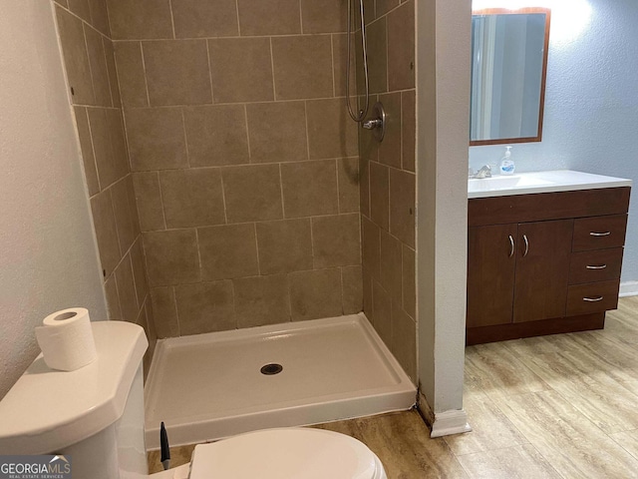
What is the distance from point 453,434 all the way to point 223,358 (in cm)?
116

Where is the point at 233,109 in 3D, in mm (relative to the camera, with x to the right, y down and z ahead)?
(-419, -639, 2371)

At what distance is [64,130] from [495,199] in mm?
1781

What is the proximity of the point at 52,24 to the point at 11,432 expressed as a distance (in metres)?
1.19

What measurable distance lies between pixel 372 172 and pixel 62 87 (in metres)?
1.35

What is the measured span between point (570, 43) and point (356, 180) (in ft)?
4.69

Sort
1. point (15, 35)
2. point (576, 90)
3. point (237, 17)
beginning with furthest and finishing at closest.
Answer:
point (576, 90), point (237, 17), point (15, 35)

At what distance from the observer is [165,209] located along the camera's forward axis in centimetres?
242

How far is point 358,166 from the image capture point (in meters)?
2.54

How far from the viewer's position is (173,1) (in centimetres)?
221

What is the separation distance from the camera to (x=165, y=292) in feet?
8.30

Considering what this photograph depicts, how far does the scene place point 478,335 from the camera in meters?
2.53

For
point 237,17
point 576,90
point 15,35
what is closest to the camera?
point 15,35

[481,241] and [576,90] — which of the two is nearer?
[481,241]

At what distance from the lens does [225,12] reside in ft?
7.43

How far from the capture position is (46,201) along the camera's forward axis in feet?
4.09

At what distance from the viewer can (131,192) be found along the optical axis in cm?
230

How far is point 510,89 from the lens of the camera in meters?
2.66

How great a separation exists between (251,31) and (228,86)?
10.9 inches

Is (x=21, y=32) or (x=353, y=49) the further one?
(x=353, y=49)

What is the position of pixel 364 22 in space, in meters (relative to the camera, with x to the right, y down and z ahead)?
(0.21, -0.99, 2.20)

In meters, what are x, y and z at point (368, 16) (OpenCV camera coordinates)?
(0.22, -1.00, 2.16)
